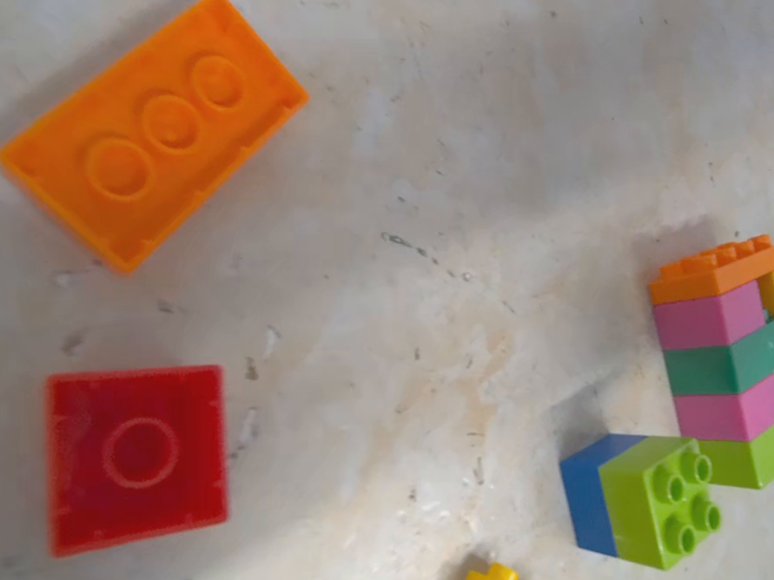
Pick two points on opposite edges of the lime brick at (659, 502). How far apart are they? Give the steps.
Actual size: about 3.5 cm
Endpoints: (609, 514), (709, 491)
Size in pixels = sqrt((709 - 609)^2 + (514 - 491)^2) = 103 px
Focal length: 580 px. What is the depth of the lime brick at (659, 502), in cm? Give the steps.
Depth = focal length * actual size / size in pixels = 580 * 3.5 / 103 = 19.7 cm
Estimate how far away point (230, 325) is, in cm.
14.9
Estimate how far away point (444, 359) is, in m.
0.186
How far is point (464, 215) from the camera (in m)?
0.196
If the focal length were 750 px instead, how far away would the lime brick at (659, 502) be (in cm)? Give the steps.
Depth = focal length * actual size / size in pixels = 750 * 3.5 / 103 = 25.5 cm
